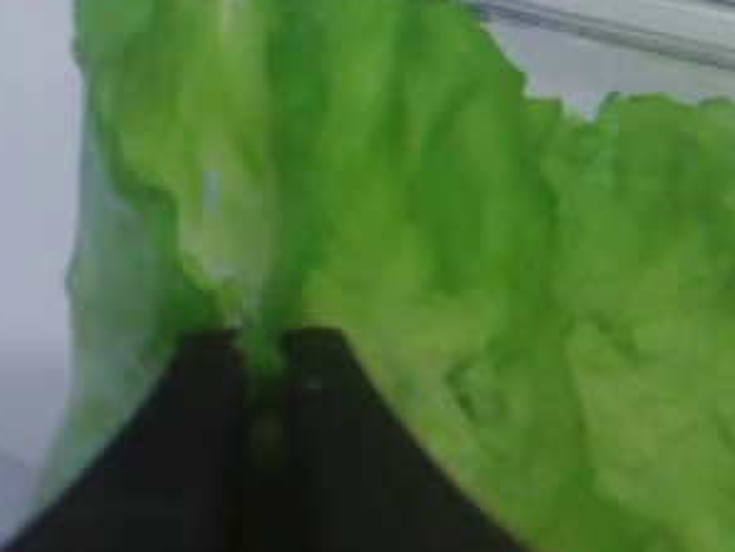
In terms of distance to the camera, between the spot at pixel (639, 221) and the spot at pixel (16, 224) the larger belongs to the spot at pixel (16, 224).
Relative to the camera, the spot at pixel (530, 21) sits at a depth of 18.2 cm.
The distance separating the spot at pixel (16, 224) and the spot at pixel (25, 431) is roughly 4.5 cm.
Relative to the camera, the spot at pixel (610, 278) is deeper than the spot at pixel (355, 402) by 8.6 cm.
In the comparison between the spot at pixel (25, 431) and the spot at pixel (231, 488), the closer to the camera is the spot at pixel (231, 488).
